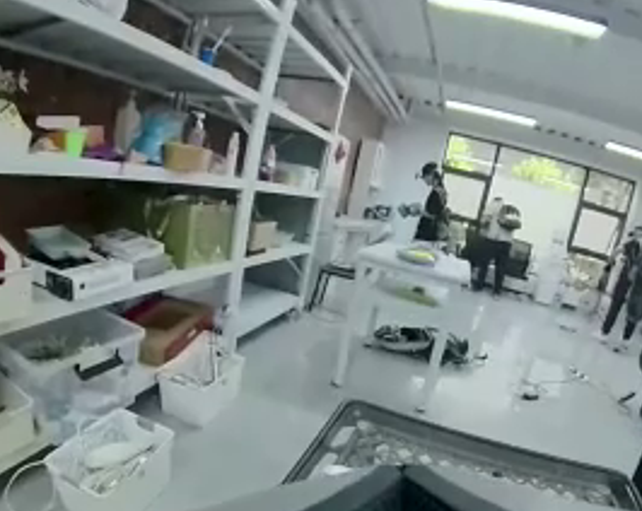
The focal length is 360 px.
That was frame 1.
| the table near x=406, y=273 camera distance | 177 centimeters |
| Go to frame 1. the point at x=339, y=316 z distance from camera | 315 centimeters |
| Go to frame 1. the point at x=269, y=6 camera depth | 160 centimeters |
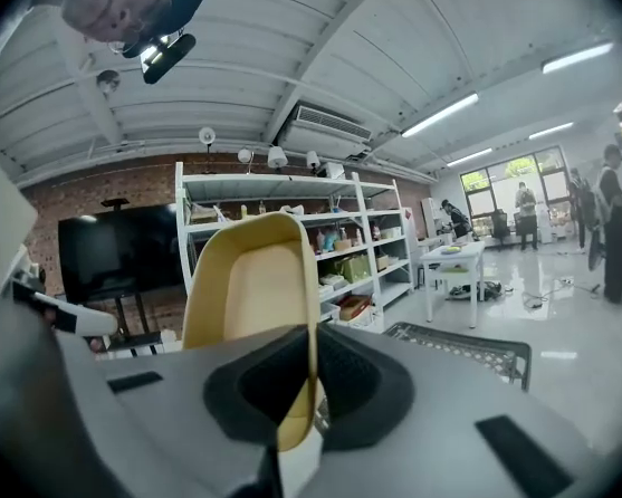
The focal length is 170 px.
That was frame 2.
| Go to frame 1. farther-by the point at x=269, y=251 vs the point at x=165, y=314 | 40 centimeters |
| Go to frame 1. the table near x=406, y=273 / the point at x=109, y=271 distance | 128 centimeters |
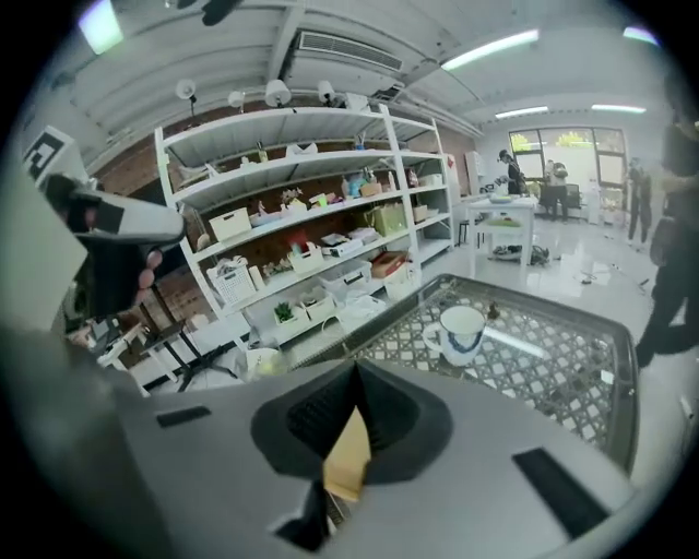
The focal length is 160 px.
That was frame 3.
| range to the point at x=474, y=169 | 351 centimeters |
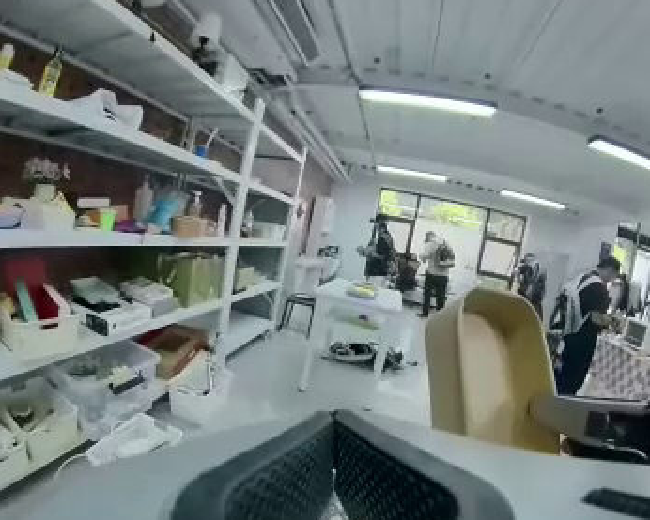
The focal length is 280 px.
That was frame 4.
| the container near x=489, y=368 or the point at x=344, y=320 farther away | the point at x=344, y=320 |
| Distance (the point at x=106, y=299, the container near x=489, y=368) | 142 centimeters |
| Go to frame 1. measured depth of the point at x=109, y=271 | 117 centimeters |
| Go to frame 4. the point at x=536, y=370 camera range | 21 centimeters |
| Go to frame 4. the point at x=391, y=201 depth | 569 centimeters |
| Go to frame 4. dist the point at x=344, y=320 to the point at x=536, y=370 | 184 centimeters |
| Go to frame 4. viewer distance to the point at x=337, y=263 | 586 centimeters |
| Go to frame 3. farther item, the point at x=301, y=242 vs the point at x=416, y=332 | the point at x=301, y=242 |
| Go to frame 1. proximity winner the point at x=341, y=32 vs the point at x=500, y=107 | the point at x=341, y=32 |
